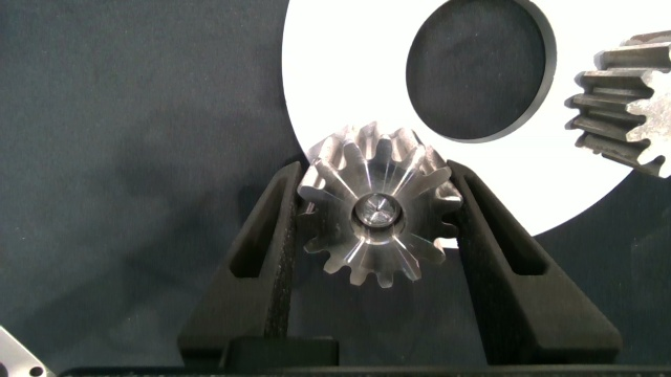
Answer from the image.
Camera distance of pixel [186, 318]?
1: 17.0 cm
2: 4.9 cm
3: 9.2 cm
1: 17.0 cm
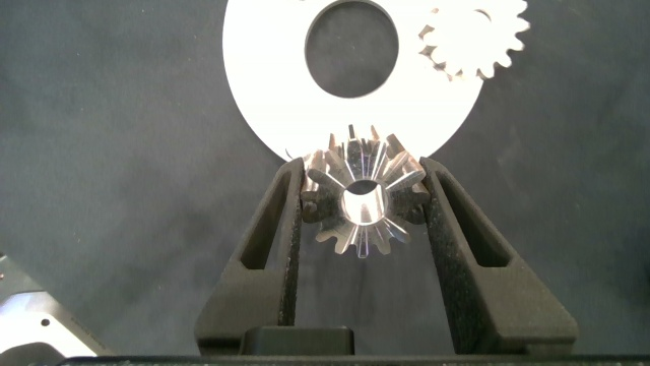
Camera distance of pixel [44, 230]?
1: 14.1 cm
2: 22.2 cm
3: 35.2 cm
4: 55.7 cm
2: 22.2 cm
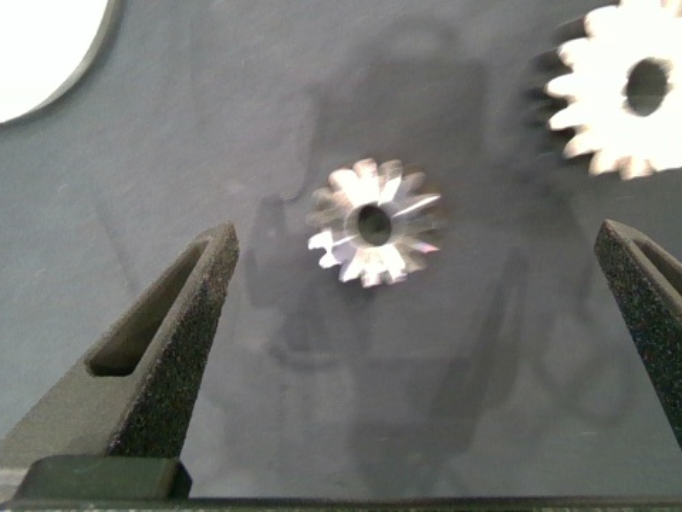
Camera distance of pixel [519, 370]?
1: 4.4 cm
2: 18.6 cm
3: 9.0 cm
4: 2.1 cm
2: 18.6 cm
